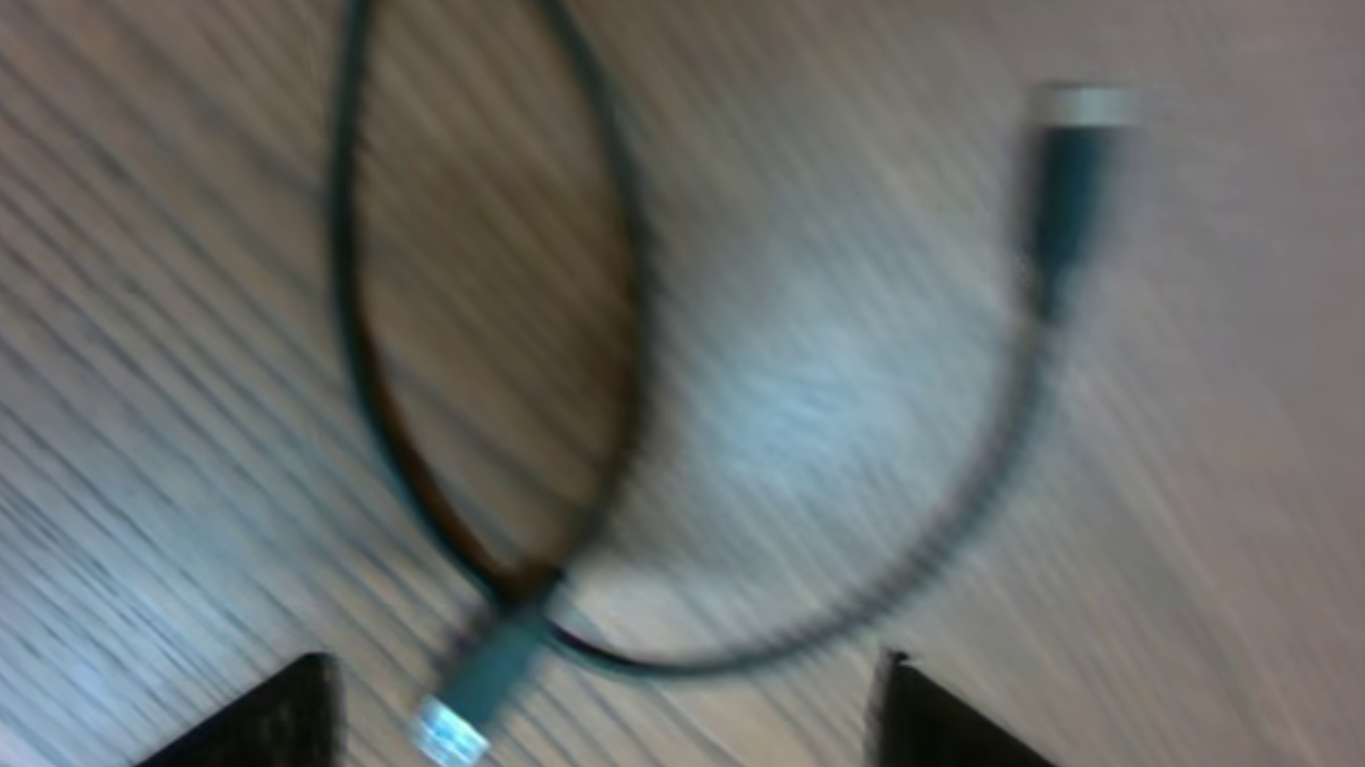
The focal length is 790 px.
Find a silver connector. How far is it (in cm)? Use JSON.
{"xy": [445, 734], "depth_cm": 16.7}
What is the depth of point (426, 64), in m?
0.134
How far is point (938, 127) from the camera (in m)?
0.142
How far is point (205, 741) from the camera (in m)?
0.070
